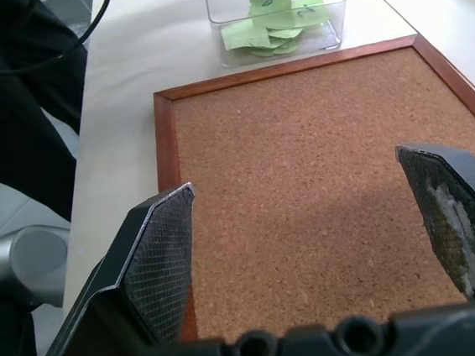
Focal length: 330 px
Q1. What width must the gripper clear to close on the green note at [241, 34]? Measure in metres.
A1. It measures about 0.028 metres.

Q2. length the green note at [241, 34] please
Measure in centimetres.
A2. That's around 4.9 centimetres.

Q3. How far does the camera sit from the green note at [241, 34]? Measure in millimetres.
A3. Looks like 361 millimetres.

